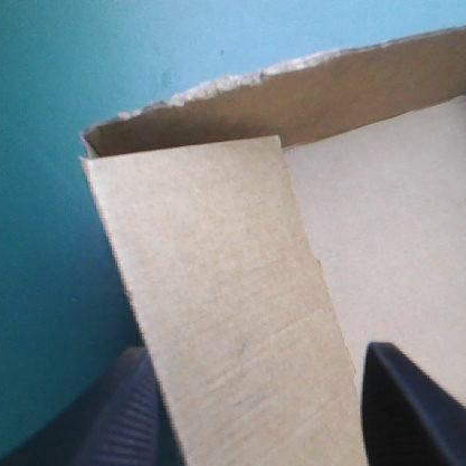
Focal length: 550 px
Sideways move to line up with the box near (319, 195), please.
3.5 centimetres to the right
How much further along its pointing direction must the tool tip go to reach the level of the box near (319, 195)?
19.6 centimetres
